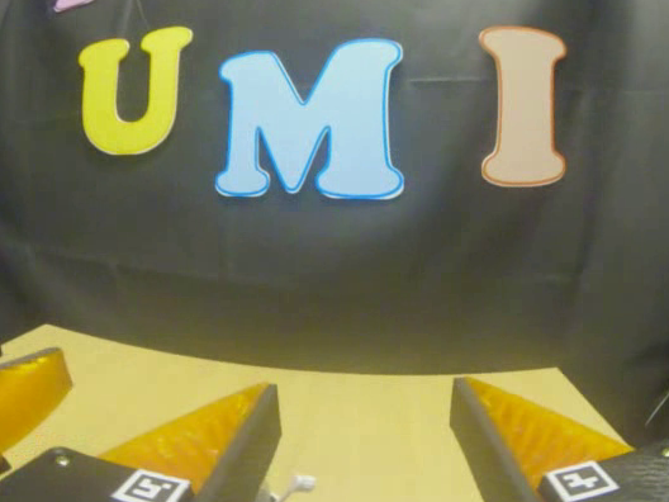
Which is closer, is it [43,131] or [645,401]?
[645,401]

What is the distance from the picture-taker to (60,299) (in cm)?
81.9

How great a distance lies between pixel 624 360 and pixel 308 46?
881 mm

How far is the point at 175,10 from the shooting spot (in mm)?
660

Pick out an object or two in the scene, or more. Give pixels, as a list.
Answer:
- toothbrush (295,486)

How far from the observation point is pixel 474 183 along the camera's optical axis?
0.60 metres

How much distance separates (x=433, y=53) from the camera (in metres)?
0.57

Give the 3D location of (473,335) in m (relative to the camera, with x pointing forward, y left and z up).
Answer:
(0.673, -0.240, -0.173)

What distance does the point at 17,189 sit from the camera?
78.2 centimetres

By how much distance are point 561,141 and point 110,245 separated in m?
0.89

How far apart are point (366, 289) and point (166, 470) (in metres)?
0.62

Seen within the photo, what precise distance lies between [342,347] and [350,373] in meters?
0.06

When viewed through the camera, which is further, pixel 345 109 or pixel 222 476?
pixel 345 109

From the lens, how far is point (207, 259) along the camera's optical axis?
29.53 inches

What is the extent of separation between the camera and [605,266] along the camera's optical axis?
0.58 meters

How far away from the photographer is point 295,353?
756 mm

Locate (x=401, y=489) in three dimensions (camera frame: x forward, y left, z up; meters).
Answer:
(0.410, -0.073, -0.333)

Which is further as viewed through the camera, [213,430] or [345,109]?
[345,109]
